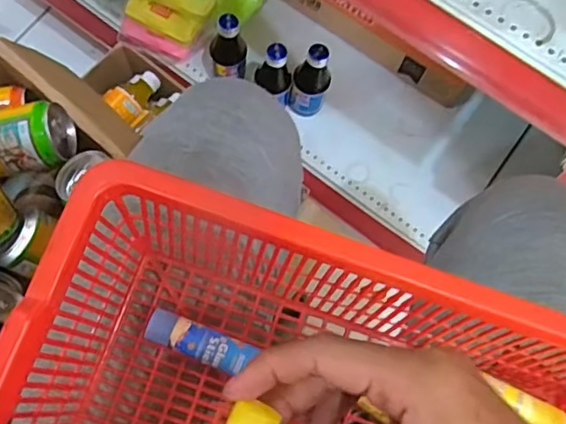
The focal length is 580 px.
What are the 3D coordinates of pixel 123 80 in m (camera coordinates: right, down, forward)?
(-0.232, -0.191, 0.832)

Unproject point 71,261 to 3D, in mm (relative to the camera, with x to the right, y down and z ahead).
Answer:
(-92, 21, 247)

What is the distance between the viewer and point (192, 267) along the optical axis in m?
0.328

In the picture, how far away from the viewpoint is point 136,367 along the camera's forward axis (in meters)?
0.311

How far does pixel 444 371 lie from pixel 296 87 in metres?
0.659

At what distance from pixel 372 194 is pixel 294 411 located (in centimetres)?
61.2

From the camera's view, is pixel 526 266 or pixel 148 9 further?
pixel 148 9

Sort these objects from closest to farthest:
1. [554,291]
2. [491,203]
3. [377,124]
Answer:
[554,291] → [491,203] → [377,124]

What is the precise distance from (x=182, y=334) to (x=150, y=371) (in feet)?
0.110

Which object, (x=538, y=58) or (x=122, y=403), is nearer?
(x=122, y=403)

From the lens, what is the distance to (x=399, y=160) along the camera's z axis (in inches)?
33.52

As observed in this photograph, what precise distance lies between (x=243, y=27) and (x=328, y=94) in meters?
0.159

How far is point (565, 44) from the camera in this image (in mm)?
499

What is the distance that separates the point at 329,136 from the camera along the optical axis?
85.1 cm

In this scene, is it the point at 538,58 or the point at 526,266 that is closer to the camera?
the point at 526,266

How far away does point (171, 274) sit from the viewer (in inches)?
12.82

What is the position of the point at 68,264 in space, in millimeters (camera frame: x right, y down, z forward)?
(-92, 22, 245)

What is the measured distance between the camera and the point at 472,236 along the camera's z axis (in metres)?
0.396

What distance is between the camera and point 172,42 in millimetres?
822

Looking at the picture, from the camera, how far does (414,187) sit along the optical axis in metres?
0.835

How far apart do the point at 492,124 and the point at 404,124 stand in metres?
0.130

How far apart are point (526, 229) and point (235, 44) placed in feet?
1.688

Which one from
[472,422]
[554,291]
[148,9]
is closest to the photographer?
[472,422]
